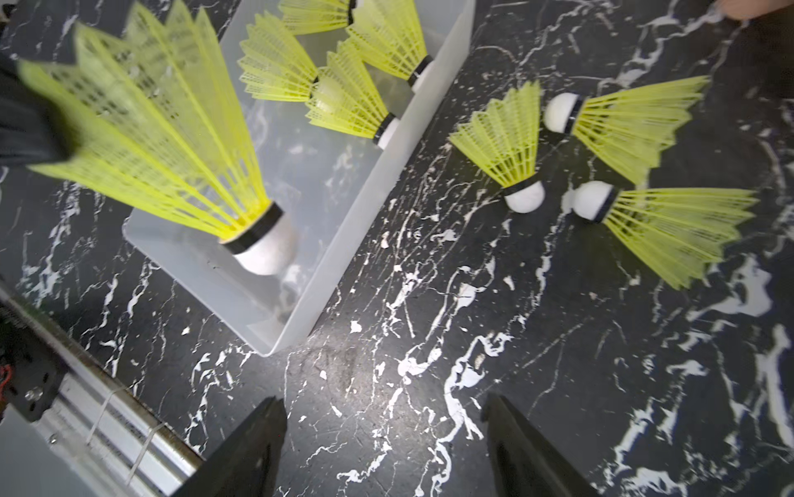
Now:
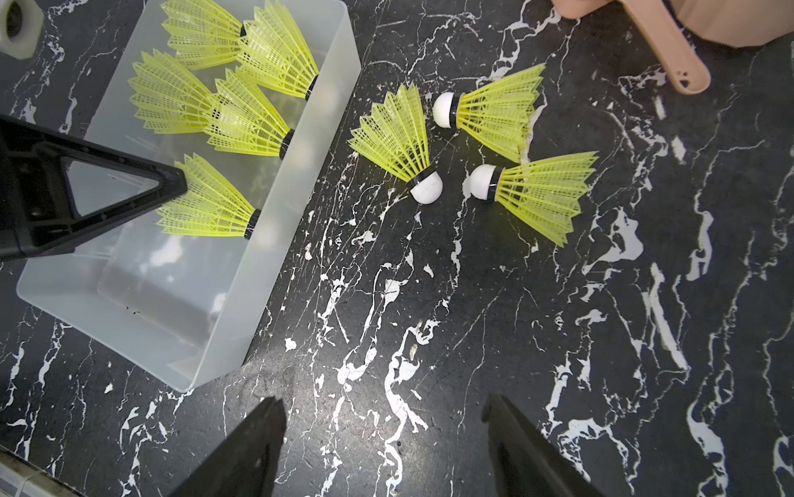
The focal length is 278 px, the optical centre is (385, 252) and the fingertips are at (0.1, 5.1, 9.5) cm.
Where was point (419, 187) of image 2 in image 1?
[519, 195]
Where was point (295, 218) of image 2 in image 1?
[377, 203]
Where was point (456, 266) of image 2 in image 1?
[540, 283]
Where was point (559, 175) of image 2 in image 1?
[699, 212]
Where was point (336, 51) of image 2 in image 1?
[455, 35]
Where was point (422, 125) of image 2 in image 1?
[536, 129]
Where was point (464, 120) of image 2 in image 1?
[584, 128]
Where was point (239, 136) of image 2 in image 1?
[338, 113]
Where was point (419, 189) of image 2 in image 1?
[518, 197]
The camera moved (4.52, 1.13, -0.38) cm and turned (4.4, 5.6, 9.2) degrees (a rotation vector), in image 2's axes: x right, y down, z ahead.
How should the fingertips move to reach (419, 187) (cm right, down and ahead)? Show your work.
Match in image 1: (519, 195)
Lens distortion: small
Corrected for the turn = (519, 195) rotated by (-4.4, -5.6, -9.2) degrees = (477, 201)
Disparity in x = 477 - 419 = 58 px
Pixels from centre = 477 - 385 = 92 px
Depth = (focal length × move right - pixels from centre × move ahead) / disparity = (278 × 4.52 - 92 × (-0.38)) / 58 = (1256.56 - (-34.96)) / 58 = 1291.52 / 58 = 22.3 cm
Right of the camera ≈ 2.8 cm
Down from the camera ≈ -4.8 cm
Offset = (right, down, depth) - fingertips = (2.8, -4.8, 22.3) - (0.1, 5.1, 9.5) = (2.7, -9.9, 12.8) cm
Between the fingers? no
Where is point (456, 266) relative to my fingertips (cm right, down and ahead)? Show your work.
Match in image 1: (540, 283)
Lens distortion: small
Corrected for the turn = (540, 283) rotated by (-4.4, -5.6, -9.2) degrees = (512, 281)
Disparity in x = 512 - 456 = 56 px
Pixels from centre = 512 - 385 = 127 px
Depth = (focal length × move right - pixels from centre × move ahead) / disparity = (278 × 4.52 - 127 × (-0.38)) / 56 = (1256.56 - (-48.26)) / 56 = 1304.82 / 56 = 23.3 cm
Right of the camera = (x - centre x) × depth / focal length = (456 - 385) × 23.3 / 278 = 6.0 cm
Down from the camera = (y - centre y) × depth / focal length = (266 - 252) × 23.3 / 278 = 1.2 cm
Offset = (right, down, depth) - fingertips = (6.0, 1.2, 23.3) - (0.1, 5.1, 9.5) = (5.9, -3.9, 13.8) cm
Between the fingers? no
